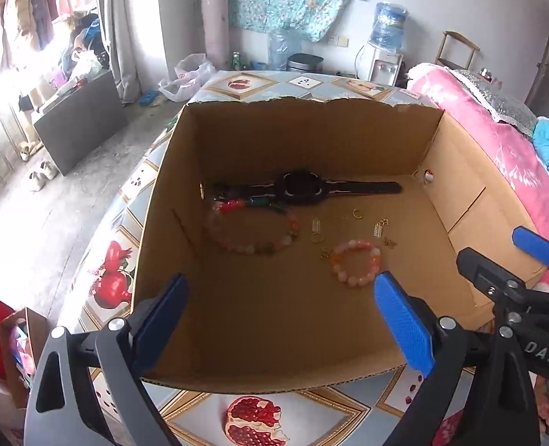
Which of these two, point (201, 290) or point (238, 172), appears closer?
point (201, 290)

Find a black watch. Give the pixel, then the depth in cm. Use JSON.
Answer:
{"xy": [300, 188], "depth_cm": 25.8}

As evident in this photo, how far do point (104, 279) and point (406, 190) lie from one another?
379 millimetres

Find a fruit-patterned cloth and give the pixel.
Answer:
(257, 421)

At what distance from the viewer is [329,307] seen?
0.198 m

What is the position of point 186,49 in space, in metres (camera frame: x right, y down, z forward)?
(-0.678, -1.293, 1.346)

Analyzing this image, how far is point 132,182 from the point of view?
0.282m

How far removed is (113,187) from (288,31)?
1577 millimetres

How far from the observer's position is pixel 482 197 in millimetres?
174

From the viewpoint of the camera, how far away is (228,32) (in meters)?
1.374

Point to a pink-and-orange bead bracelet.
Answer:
(355, 262)

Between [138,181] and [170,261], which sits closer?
[170,261]

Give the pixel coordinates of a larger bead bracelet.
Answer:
(251, 231)

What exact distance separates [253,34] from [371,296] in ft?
6.717

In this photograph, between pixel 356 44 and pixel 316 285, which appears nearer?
pixel 316 285

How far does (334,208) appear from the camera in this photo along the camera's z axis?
0.852ft

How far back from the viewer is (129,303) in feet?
0.627

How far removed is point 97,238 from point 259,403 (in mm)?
253

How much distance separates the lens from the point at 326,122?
222 millimetres

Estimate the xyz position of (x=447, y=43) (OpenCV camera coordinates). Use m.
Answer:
(1.499, -1.547, 1.183)

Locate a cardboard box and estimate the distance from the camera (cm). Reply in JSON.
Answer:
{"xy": [219, 126], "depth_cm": 21.2}

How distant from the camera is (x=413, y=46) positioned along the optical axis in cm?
132.5
